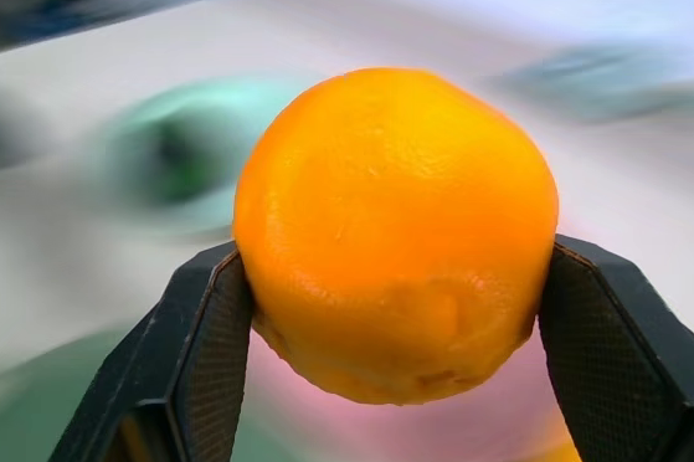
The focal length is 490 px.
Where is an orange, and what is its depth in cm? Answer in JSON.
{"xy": [395, 232], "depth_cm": 7.6}
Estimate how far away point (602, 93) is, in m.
0.464
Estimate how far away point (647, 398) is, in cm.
6.1
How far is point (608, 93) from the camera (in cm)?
46.4
